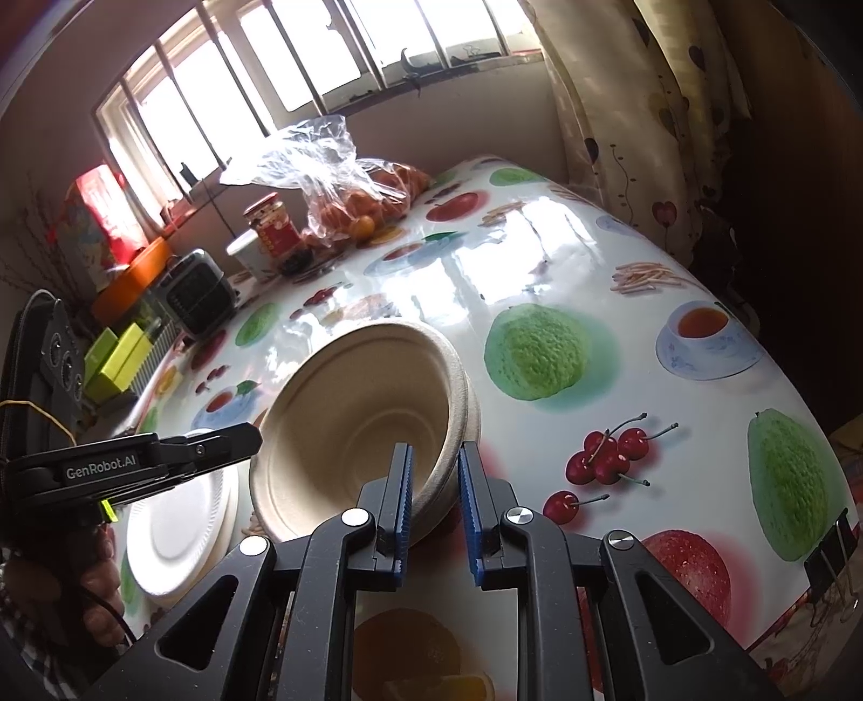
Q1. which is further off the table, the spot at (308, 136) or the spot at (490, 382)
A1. The spot at (308, 136).

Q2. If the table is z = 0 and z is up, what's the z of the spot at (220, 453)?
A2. 8.4 centimeters.

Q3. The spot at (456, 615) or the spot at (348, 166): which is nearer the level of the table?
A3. The spot at (456, 615).

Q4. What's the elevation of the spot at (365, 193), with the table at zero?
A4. 6.0 centimeters.

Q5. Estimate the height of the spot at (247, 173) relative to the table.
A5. 19.3 centimeters.

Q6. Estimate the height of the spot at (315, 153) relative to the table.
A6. 15.5 centimeters.

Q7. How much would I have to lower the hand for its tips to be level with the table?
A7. 5.7 centimeters.

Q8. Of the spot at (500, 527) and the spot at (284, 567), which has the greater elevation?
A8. The spot at (284, 567).

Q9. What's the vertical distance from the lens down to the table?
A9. 16.9 centimeters.

